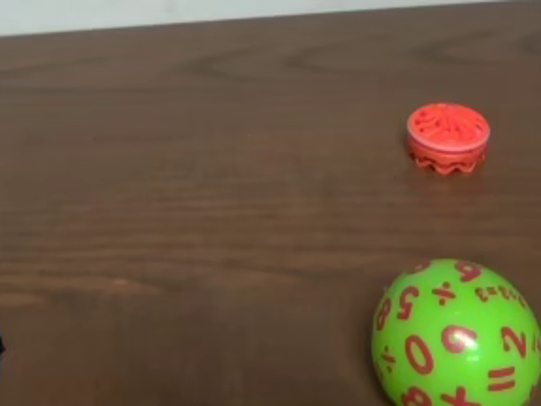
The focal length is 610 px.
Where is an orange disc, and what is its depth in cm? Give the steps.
Pixel: (447, 127)
Edge pixels: (408, 138), (487, 138)
Size in pixels = 487 - 408 = 79 px
Real size ≈ 4.9 cm
Distance from the camera = focal length · real size / size in pixels = 610 · 4.9 / 79 = 37.8 cm
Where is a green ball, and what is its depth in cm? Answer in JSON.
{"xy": [455, 340], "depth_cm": 21.4}
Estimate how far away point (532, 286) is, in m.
0.309
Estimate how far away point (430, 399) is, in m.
0.217
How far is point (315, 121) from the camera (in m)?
0.445
